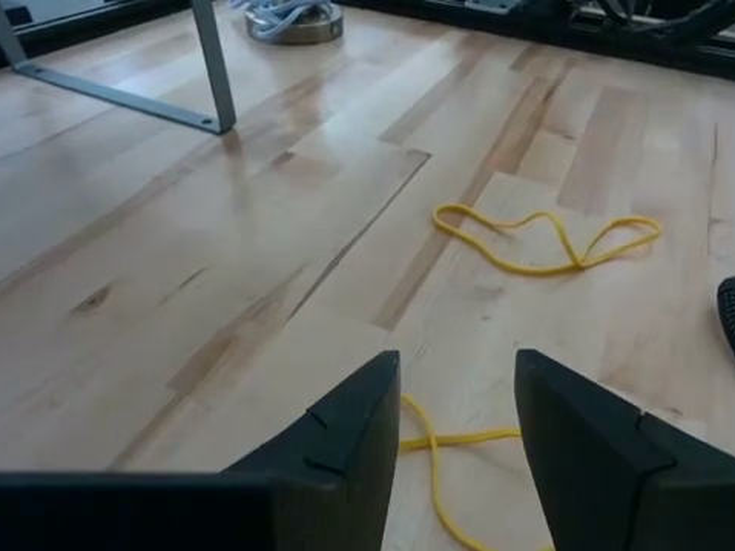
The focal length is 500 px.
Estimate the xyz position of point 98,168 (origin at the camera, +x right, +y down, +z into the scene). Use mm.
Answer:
(-166, -67, 326)

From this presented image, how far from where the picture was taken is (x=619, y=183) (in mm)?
312

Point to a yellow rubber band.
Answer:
(433, 444)

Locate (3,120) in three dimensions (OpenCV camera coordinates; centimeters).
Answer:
(-25.3, -10.8, 37.3)

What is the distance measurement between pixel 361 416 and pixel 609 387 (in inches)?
6.30

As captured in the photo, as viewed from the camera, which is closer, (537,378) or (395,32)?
(537,378)

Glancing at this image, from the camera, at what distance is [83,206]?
29.5 cm

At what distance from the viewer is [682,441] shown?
62mm

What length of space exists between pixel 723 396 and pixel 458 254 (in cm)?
13.6

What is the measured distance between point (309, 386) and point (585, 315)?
0.131m

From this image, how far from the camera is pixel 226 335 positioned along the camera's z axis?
0.221 metres

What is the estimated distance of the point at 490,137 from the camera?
1.179 feet

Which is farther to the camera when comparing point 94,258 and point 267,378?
point 94,258

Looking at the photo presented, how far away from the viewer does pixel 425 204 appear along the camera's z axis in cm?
29.5

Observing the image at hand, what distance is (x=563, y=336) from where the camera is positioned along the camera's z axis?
8.52 inches

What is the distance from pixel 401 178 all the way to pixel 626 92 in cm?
25.6

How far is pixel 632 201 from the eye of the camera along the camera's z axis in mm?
297

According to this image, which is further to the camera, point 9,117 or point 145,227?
point 9,117
